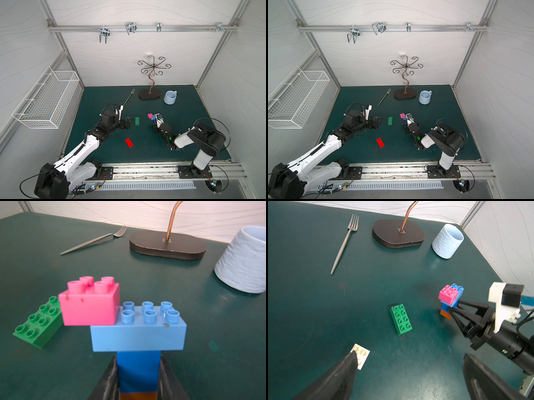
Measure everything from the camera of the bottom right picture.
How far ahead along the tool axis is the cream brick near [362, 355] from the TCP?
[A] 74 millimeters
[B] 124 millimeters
[A] 74 millimeters
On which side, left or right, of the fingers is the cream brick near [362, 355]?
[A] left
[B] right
[A] left
